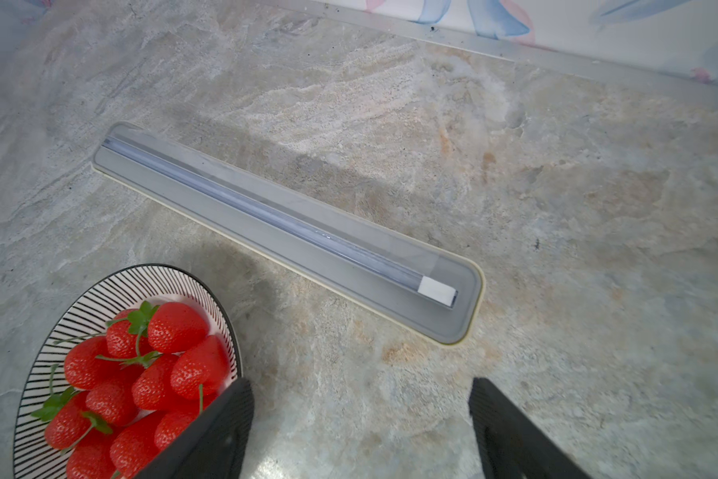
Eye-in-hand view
**Question:** Is the strawberry plate @ (124, 286) within a radius of 60 centimeters around the gripper fingertips?
Options: No | Yes
**Answer:** Yes

**Question:** What's the forward offset of the plastic wrap @ (281, 221) from the fingertips along the tool axis?
Options: 5.5 centimeters | 11.9 centimeters | 2.6 centimeters
**Answer:** 11.9 centimeters

**Question:** lateral offset of the plastic wrap @ (281, 221) from the gripper fingers?
Options: 6.4 centimeters right | 6.4 centimeters left
**Answer:** 6.4 centimeters left

